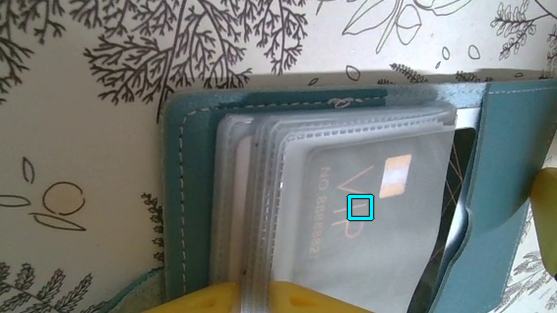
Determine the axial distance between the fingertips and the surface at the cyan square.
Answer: 0.009 meters.
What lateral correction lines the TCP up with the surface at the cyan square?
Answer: 0.026 meters right.
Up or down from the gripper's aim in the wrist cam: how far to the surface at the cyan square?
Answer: 0.021 meters up.
